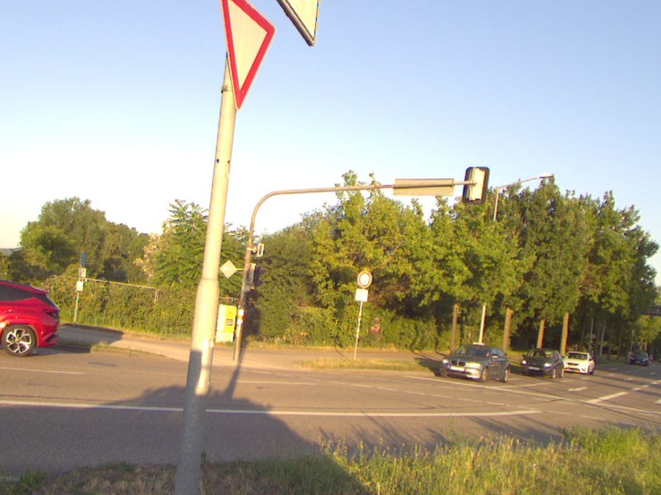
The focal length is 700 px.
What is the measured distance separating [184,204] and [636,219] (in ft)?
134

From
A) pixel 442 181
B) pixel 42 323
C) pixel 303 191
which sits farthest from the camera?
pixel 303 191

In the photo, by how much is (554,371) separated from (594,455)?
29.7 m

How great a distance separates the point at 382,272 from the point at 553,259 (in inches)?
526

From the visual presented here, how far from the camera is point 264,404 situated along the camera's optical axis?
12184 mm

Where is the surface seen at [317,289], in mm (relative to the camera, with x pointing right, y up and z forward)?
(-737, -2230, 37942)

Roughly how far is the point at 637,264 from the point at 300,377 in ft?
151

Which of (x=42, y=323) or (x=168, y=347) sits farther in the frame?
(x=168, y=347)

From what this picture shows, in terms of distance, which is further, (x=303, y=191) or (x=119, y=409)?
(x=303, y=191)

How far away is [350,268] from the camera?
33.4m

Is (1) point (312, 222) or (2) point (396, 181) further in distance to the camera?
(1) point (312, 222)

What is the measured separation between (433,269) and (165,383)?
2256 centimetres

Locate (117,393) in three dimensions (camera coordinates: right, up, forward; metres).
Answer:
(-3.53, -2.32, 11.09)

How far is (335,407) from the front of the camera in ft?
43.0

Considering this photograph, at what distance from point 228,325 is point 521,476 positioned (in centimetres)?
2088

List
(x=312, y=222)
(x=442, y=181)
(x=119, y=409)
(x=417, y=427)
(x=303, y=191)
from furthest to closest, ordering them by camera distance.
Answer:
1. (x=312, y=222)
2. (x=303, y=191)
3. (x=442, y=181)
4. (x=417, y=427)
5. (x=119, y=409)

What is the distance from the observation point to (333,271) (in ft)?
113

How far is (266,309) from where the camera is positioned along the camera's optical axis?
107 feet

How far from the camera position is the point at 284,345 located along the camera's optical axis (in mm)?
33559

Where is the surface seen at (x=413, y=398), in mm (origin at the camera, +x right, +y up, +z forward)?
(1993, -3558, 17211)

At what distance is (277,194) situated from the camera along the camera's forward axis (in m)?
22.2

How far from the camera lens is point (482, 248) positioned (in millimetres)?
33377

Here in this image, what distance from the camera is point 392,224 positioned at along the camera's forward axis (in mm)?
33945
